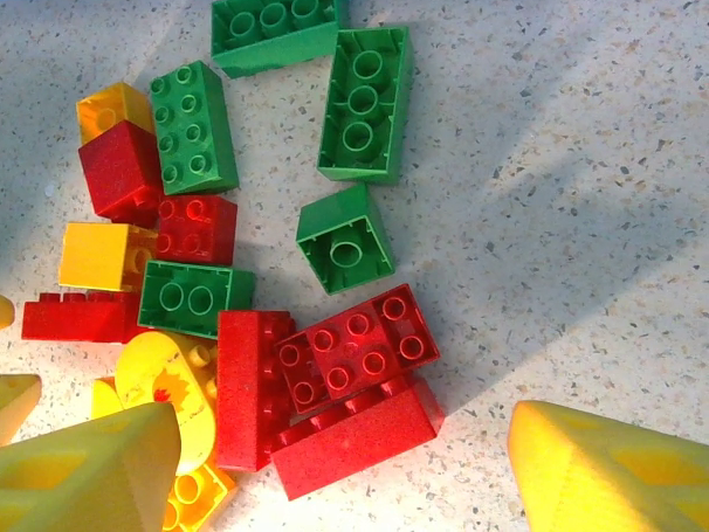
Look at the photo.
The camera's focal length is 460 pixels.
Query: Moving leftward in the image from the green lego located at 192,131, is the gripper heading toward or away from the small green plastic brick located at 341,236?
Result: away from
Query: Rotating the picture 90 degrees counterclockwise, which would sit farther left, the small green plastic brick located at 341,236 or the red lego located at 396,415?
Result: the small green plastic brick
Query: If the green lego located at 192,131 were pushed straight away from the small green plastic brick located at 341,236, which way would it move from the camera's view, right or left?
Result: left
